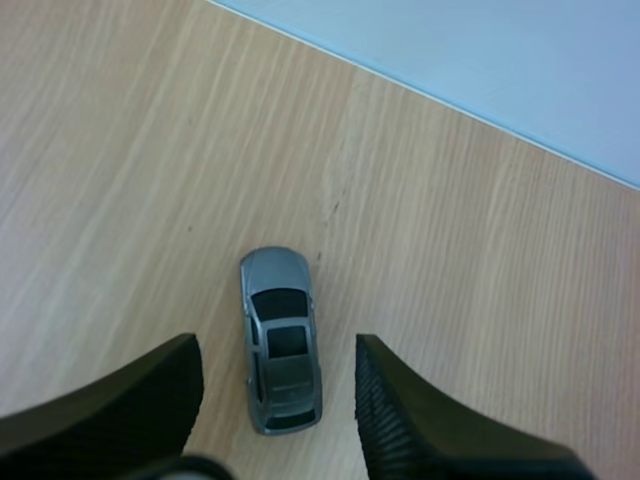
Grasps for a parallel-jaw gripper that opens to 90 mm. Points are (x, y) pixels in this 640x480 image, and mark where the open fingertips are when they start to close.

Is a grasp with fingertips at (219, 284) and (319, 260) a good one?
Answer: Yes

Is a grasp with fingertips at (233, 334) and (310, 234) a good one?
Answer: No

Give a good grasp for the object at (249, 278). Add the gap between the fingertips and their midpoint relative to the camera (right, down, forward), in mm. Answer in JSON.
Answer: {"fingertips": [[213, 348], [340, 329]], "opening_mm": 48, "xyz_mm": [-16, 36, 147]}

